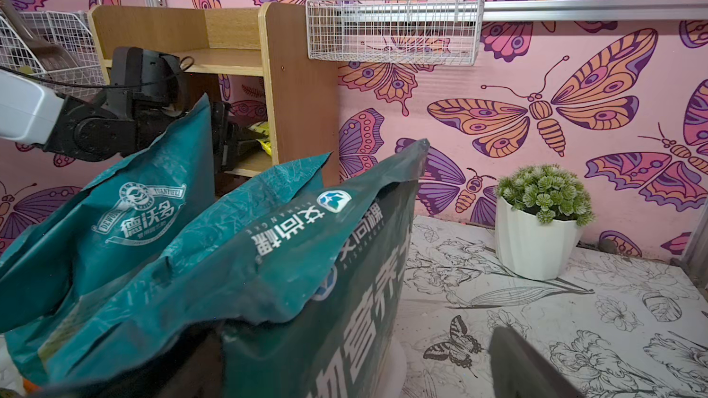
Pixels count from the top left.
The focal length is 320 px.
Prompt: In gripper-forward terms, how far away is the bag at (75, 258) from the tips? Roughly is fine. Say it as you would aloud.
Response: four inches

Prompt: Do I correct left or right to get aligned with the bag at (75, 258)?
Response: left

